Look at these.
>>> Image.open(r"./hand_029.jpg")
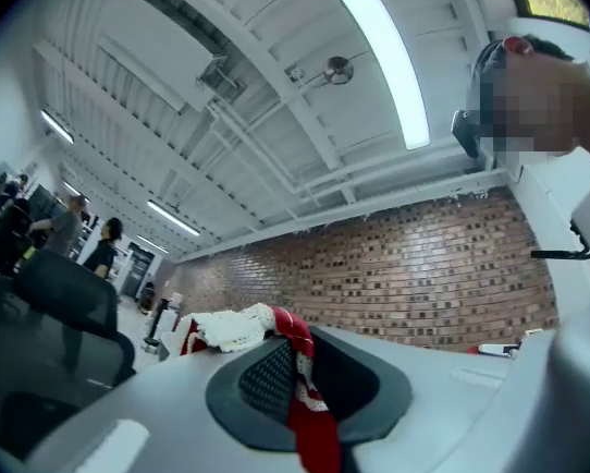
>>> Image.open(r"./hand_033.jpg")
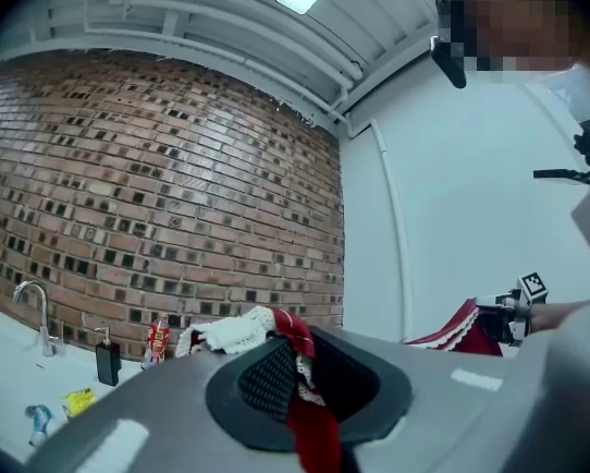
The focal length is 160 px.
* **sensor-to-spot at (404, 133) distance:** 2.7 feet
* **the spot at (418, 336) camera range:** 1.7 feet
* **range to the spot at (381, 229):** 2.8 feet
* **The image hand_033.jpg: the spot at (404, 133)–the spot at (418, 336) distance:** 3.7 feet
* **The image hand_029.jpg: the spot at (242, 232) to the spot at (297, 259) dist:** 6.5 feet
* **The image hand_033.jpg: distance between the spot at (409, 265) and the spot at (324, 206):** 2.0 feet
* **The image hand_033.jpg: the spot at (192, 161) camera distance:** 2.1 feet
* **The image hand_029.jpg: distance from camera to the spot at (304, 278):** 5.7 feet
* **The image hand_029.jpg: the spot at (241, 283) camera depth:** 7.7 feet
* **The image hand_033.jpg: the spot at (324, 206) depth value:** 3.4 feet
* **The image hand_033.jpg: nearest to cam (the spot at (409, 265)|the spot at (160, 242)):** the spot at (160, 242)
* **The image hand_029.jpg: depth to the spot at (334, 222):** 6.4 feet
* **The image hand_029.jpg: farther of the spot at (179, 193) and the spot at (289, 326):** the spot at (179, 193)
